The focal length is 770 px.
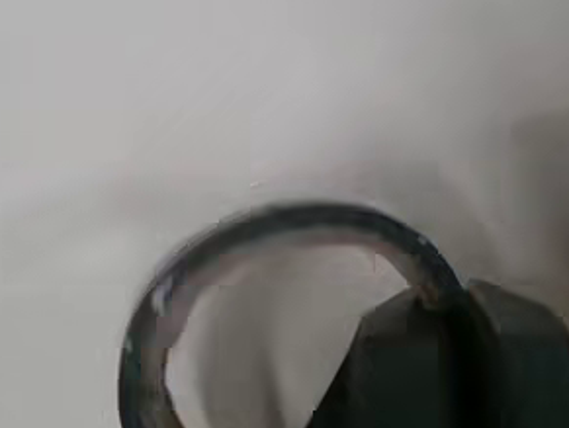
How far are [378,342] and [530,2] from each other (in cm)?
6.3

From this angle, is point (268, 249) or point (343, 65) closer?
point (268, 249)

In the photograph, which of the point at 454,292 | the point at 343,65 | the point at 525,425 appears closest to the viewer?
the point at 525,425

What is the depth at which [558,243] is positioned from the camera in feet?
0.338

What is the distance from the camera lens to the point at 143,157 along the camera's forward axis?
118 millimetres

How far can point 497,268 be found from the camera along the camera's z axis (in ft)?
0.339

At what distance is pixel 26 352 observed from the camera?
0.111 m

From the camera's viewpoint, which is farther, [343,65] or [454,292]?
[343,65]

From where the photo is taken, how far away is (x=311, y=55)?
0.119 metres

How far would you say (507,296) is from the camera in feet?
0.300

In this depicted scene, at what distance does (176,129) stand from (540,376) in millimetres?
67

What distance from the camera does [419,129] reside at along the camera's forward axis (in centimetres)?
11.2

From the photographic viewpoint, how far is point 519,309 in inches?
3.41

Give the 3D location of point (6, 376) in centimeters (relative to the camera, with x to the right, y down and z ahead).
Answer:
(-3.8, 2.3, 11.1)

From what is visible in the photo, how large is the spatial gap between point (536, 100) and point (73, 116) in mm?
69

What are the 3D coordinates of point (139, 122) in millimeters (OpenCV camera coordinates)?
(-21, -14, 120)

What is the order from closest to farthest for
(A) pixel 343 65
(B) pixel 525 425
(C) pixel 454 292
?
(B) pixel 525 425, (C) pixel 454 292, (A) pixel 343 65

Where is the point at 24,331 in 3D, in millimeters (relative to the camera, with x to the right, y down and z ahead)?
(-36, 17, 112)

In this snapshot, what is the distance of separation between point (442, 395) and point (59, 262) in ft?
0.211

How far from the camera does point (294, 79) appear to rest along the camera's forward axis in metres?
0.118

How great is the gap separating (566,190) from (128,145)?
0.211ft

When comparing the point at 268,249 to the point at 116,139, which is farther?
the point at 116,139
